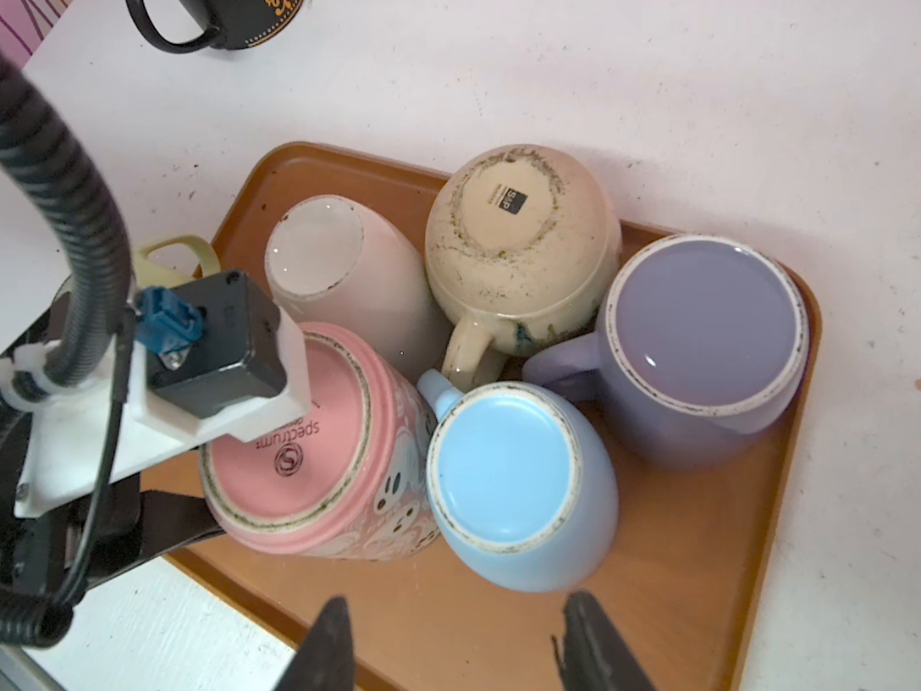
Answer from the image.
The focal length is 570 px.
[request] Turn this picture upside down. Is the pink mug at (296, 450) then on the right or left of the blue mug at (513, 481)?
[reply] Right
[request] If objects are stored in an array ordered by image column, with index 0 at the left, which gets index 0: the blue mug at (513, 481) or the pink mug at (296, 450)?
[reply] The pink mug
